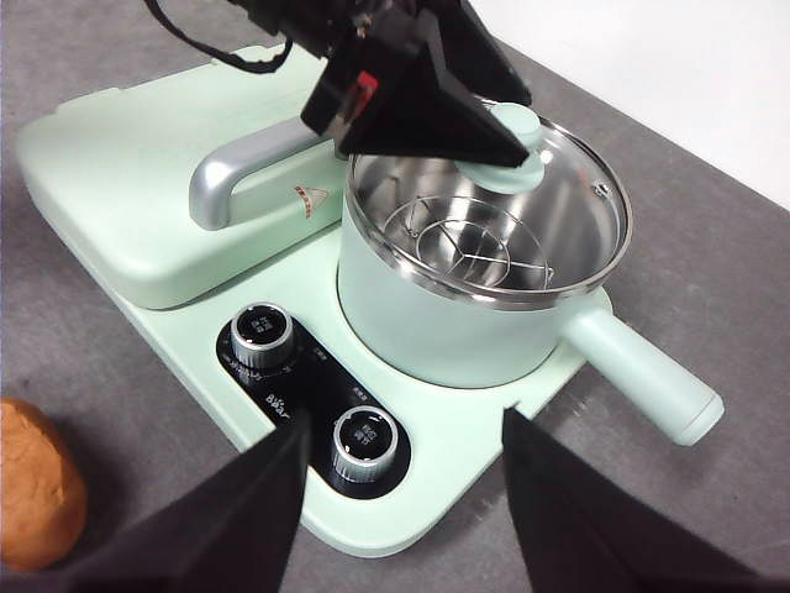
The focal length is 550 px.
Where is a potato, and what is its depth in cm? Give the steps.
Location: (45, 494)
Edge pixels: (43, 413), (43, 566)
Size in the image = 566 − 413 = 153 px
Actual size ≈ 7.9 cm
Depth = focal length × actual size / size in the image = 550 × 7.9 / 153 = 28.4 cm
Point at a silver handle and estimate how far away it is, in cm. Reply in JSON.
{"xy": [256, 151], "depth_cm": 32.0}
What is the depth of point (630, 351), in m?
0.28
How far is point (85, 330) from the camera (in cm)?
37.1
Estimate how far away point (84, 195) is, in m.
0.33
